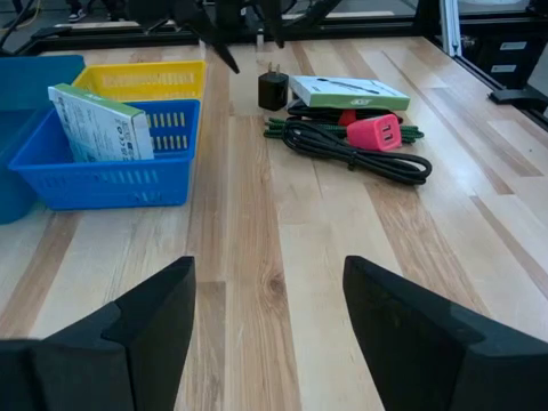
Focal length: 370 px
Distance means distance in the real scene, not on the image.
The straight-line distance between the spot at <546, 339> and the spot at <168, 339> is 26.9 cm.
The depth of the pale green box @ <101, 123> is 30.7 cm.
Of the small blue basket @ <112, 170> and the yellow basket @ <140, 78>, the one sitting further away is the yellow basket.
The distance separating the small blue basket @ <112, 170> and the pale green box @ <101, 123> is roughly 4.7 cm.
